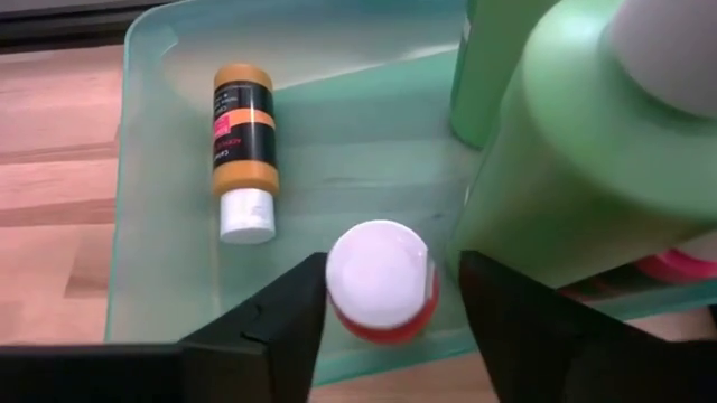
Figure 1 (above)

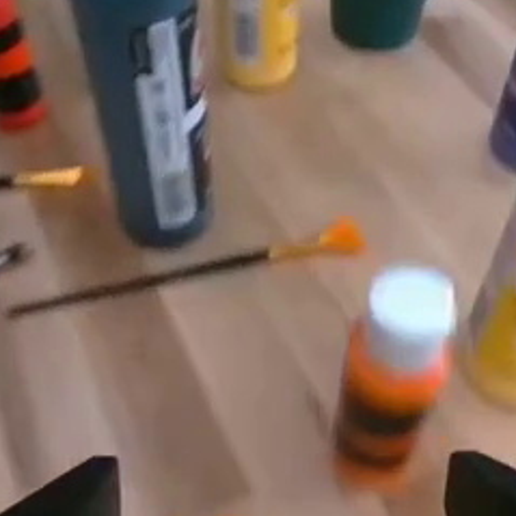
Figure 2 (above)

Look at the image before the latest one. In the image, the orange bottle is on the left.
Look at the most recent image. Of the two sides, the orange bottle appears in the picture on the right.
